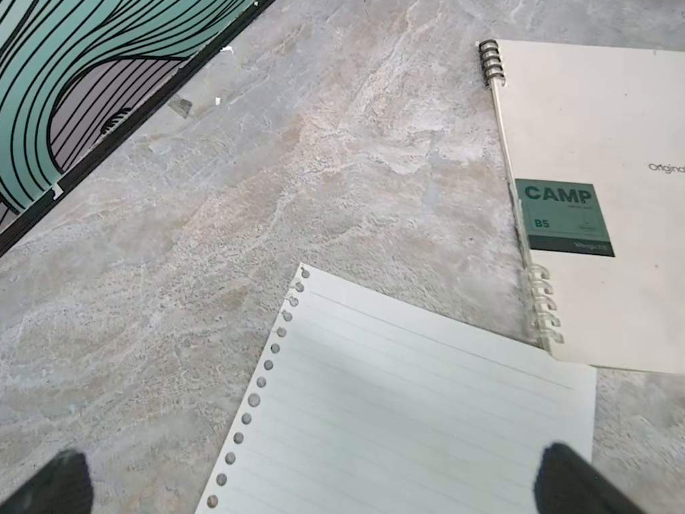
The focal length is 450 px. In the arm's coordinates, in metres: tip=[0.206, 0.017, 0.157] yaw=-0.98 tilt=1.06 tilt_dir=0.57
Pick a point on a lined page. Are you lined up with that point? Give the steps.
Lined page: at (398, 416)
Where the gripper would land, going straight down: (304, 500)
Gap right in the image ≈ 0.051 m
Gap up in the image ≈ 0.036 m
Image right, in the arm's axes = (cos(yaw), sin(yaw)) = (cos(-0.98), sin(-0.98)) = (0.557, -0.830)
Image up, in the arm's axes = (-sin(yaw), cos(yaw)) = (0.830, 0.557)
Move = gap right × image right + gap up × image up = 0.051 × (0.557, -0.830) + 0.036 × (0.830, 0.557) = (0.058, -0.022) m
Target = tip + move = (0.206, 0.017) + (0.058, -0.022) = (0.264, -0.005) m
Distance to move = √(0.058² + (-0.022)²) = 0.062 m
Lined up (within 0.02 m)? 0.062 ≥ 0.02, so no
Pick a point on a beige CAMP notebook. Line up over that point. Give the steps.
Beige CAMP notebook: at (672, 265)
Where the gripper would land, going straight down: (304, 500)
Gap right in the image ≈ 0.236 m
Gap up in the image ≈ 0.120 m
Image right, in the arm's axes = (cos(yaw), sin(yaw)) = (cos(-0.98), sin(-0.98)) = (0.557, -0.830)
Image up, in the arm's axes = (-sin(yaw), cos(yaw)) = (0.830, 0.557)
Move = gap right × image right + gap up × image up = 0.236 × (0.557, -0.830) + 0.120 × (0.830, 0.557) = (0.231, -0.129) m
Target = tip + move = (0.206, 0.017) + (0.231, -0.129) = (0.437, -0.112) m
Distance to move = √(0.231² + (-0.129)²) = 0.265 m
Lined up before the move (within 0.02 m)? 0.265 ≥ 0.02, so no
